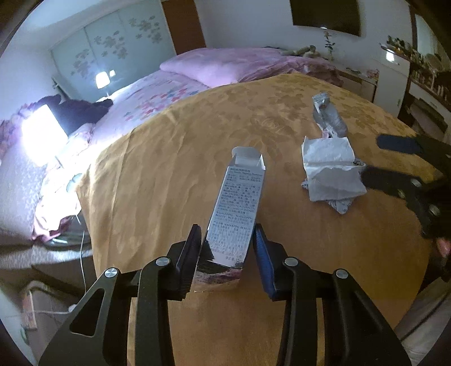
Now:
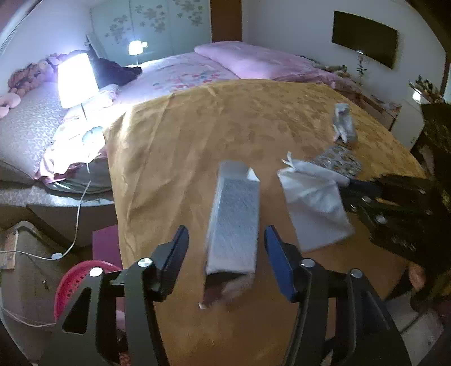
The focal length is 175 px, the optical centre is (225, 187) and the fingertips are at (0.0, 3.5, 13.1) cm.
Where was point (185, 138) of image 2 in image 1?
[145, 193]
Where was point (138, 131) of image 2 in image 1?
[101, 189]
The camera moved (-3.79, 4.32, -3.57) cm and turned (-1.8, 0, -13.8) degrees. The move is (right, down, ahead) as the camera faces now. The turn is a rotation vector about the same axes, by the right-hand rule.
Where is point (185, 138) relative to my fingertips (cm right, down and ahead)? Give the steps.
In image 1: (145, 193)
Lens distortion: too large to triangulate
Depth ≈ 22.8 cm
Right of the camera ≈ -5.4 cm
Down from the camera ≈ -6.6 cm
Offset = (right, down, depth) - fingertips = (-5.4, -6.6, 22.8) - (0.0, 3.5, 13.1) = (-5.4, -10.1, 9.7) cm
Would closing now pinch that exact spot? no
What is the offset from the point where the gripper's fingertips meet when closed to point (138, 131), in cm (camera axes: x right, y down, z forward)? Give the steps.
In image 1: (101, 189)
Lens distortion: too large to triangulate
Depth ≈ 24.5 cm
Right of the camera ≈ -14.0 cm
Down from the camera ≈ -9.0 cm
Offset = (right, down, depth) - fingertips = (-14.0, -9.0, 24.5) - (0.0, 3.5, 13.1) = (-14.0, -12.5, 11.4) cm
Would closing now pinch that exact spot? no
